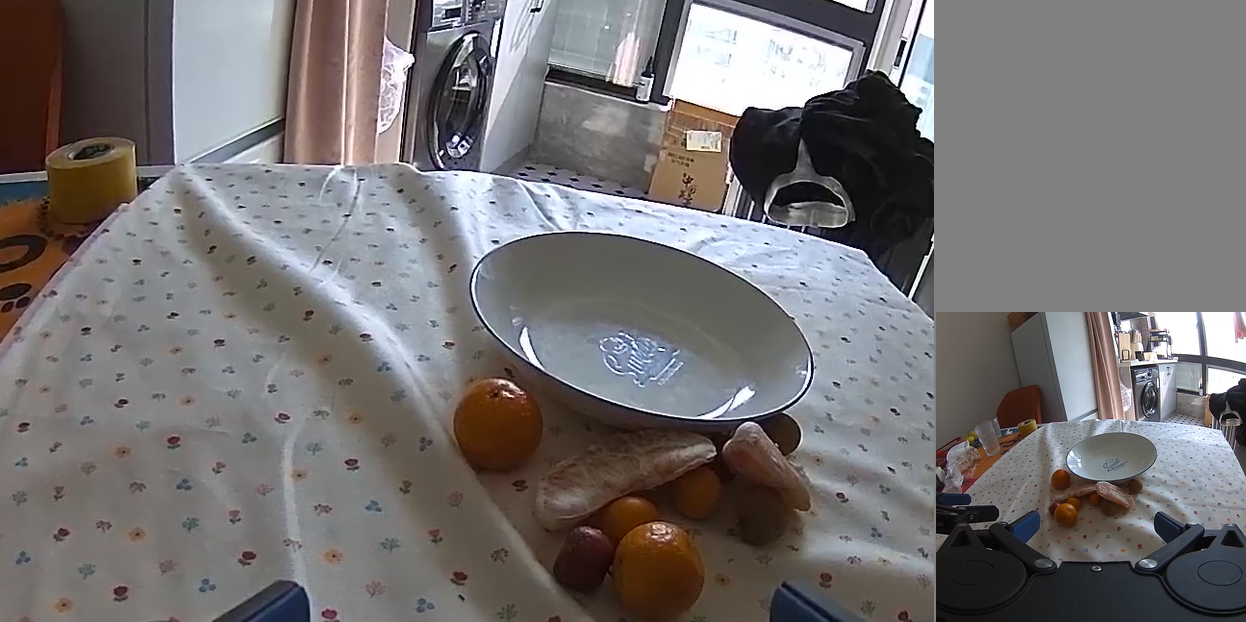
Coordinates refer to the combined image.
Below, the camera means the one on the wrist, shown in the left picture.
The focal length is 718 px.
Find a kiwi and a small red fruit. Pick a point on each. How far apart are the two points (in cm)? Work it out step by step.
Kiwi: pixel (761, 514), depth ≈ 32.8 cm
Small red fruit: pixel (583, 557), depth ≈ 28.6 cm
Offset in the image plane ≈ 8.8 cm
Depth offset = 32.8 − 28.6 = 4.2 cm
Straight-line distance = √(offset in the image plane² + depth offset²) = √(8.8² + 4.2²) = 9.8 cm
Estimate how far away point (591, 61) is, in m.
2.822
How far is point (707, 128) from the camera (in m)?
2.476
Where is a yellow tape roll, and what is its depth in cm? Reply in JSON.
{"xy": [92, 181], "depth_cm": 47.1}
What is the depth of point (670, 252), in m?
0.500
